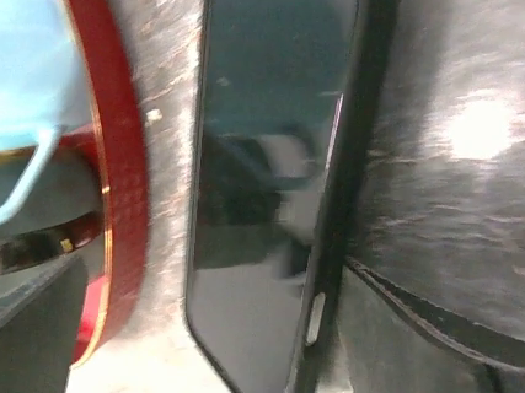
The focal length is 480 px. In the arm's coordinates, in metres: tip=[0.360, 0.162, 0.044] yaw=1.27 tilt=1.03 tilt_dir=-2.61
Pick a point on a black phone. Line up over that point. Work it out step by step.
Black phone: at (299, 20)
Spot straight below the gripper: (256, 252)
Gap right in the image ≈ 0.015 m
Gap up in the image ≈ 0.073 m
Image right, in the arm's axes = (cos(yaw), sin(yaw)) = (cos(1.27), sin(1.27)) = (0.296, 0.955)
Image up, in the arm's axes = (-sin(yaw), cos(yaw)) = (-0.955, 0.296)
Move = gap right * image right + gap up * image up = 0.015 * (0.296, 0.955) + 0.073 * (-0.955, 0.296) = (-0.065, 0.036) m
New position = tip + move = (0.360, 0.162) + (-0.065, 0.036) = (0.295, 0.198) m
Length of the move = sqrt((-0.065)^2 + 0.036^2) = 0.074 m
Lined up before the move (within 0.02 m)? 0.074 >= 0.02, so no
